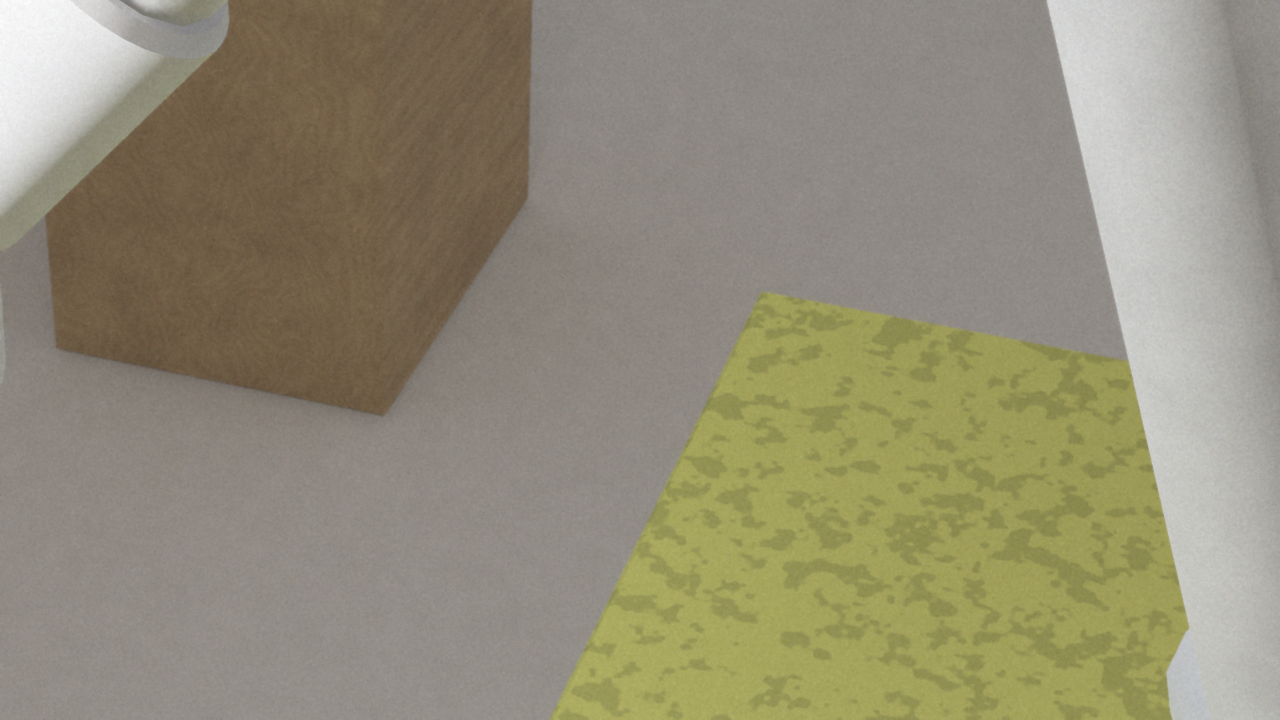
(1) How much distance separates the camera from pixel [601, 699], in inches? Digits only.
Solution: 38.5
(2) What is the distance between pixel [1259, 600] and pixel [601, 699], measured point to point, in inches? Digits only.
Solution: 15.6
(3) Find the distance between pixel [701, 424] and pixel [956, 519]. Report lengths in inches. Digits only.
Solution: 4.3
(4) how far pixel [1267, 668] from pixel [205, 141]
Report lengths in inches. Digits only.
Solution: 76.8
(5) Give the depth of pixel [1175, 615] relative to the camera. Report lengths in inches. Digits only.
Solution: 40.5
